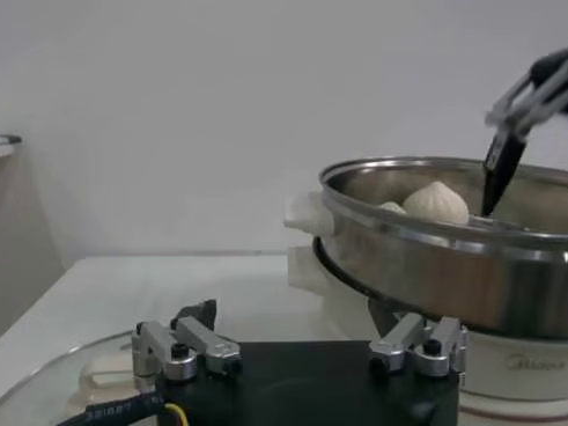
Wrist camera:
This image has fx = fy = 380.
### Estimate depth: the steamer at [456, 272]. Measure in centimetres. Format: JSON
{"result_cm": 25.7}

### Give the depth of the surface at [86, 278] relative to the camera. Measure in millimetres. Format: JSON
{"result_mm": 611}

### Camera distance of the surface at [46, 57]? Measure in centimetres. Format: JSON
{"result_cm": 59.8}

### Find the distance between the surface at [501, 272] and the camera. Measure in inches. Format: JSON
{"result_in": 9.7}

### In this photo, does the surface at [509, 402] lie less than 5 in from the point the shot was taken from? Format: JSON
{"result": false}

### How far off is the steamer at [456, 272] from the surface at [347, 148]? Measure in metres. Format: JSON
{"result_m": 0.450}

